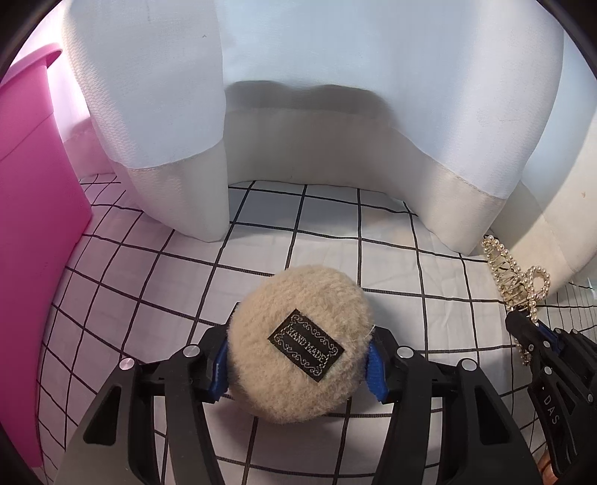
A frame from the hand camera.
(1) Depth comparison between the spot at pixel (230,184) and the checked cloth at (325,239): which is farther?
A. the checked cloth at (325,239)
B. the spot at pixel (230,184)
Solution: B
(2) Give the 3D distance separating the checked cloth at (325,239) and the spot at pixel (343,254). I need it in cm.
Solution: 1.7 centimeters
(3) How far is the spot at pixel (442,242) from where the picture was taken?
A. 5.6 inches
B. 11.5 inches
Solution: A
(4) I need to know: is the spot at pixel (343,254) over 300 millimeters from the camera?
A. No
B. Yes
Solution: A
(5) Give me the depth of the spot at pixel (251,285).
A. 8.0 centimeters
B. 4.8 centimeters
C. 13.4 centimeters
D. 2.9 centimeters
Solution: C
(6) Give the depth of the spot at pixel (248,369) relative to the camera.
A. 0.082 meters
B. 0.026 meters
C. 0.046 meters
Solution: A
